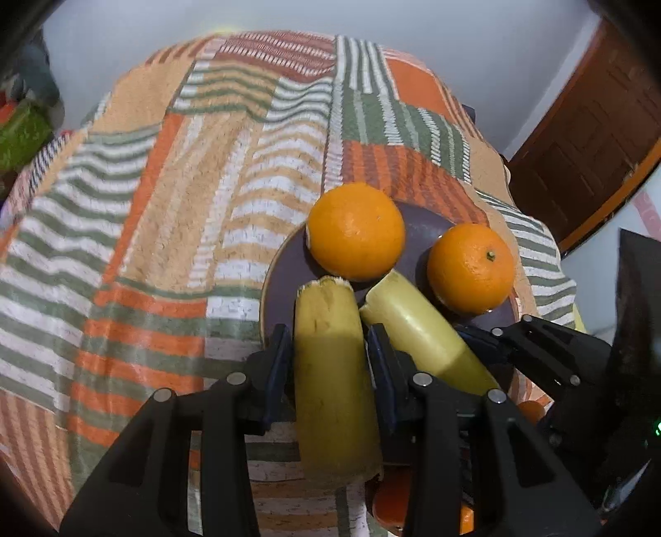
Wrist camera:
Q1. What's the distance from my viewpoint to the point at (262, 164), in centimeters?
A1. I'd estimate 20.0cm.

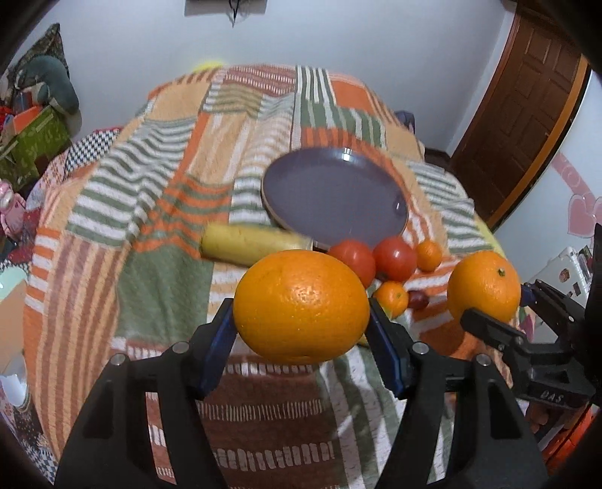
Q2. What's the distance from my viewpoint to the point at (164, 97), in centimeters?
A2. I'd estimate 36.1cm.

